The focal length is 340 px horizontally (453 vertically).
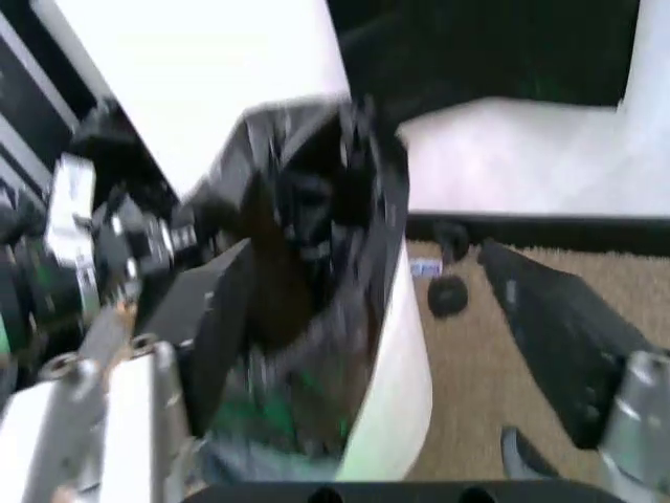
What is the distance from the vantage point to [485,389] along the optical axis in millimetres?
464

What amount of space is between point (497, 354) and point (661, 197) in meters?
0.243

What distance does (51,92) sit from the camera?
1.031 m

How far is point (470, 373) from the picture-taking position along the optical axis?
1.588ft

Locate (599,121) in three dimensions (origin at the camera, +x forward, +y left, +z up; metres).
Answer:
(0.399, -0.318, 0.118)

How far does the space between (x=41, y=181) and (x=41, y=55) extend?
27.9 cm

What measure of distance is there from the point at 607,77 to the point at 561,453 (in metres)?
0.310

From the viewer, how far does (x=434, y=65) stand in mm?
420

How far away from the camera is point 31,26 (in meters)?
0.979

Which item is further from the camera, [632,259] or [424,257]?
[424,257]

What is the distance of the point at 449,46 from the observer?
1.315ft

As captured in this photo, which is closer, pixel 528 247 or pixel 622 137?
pixel 622 137

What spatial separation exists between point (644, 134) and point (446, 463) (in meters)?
0.373

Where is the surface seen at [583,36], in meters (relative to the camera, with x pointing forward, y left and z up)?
(0.335, -0.252, 0.162)

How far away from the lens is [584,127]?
409mm

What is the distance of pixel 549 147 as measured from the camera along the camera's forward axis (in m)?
0.441
